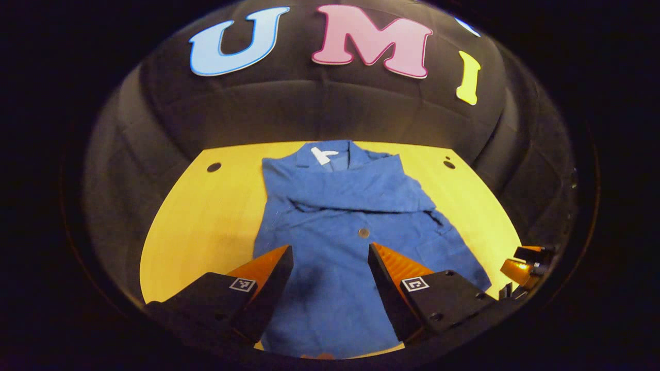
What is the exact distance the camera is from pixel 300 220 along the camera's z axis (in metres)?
0.30

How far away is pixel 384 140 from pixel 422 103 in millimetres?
213

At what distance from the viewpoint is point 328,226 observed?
11.45 inches

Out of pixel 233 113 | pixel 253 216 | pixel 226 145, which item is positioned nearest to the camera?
pixel 253 216

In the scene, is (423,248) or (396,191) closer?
(423,248)

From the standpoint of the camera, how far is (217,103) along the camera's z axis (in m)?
0.37

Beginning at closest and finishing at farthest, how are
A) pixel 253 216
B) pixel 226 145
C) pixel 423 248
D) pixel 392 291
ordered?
1. pixel 392 291
2. pixel 423 248
3. pixel 253 216
4. pixel 226 145

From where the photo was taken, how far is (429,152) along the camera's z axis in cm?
52.3

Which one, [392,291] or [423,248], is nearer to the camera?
[392,291]

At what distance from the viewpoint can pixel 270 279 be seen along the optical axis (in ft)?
0.30

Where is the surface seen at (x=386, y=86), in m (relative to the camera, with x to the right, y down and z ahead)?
(0.169, -0.356, 0.382)

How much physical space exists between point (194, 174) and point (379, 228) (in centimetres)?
59.2

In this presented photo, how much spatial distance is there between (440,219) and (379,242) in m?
0.15

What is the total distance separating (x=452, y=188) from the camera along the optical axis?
1.266 ft

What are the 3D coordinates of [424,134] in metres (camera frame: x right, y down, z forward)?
(0.361, -0.242, 0.524)

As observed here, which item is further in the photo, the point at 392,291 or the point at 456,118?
the point at 456,118

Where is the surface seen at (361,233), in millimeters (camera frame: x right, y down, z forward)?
(56, 87, 281)

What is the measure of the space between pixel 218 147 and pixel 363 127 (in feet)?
1.81

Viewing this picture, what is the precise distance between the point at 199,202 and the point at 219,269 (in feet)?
0.75

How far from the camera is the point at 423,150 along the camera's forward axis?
52.8 cm

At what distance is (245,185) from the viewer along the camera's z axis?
1.271 feet

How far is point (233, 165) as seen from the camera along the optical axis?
1.480 feet

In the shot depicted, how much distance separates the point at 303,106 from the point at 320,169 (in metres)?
0.24
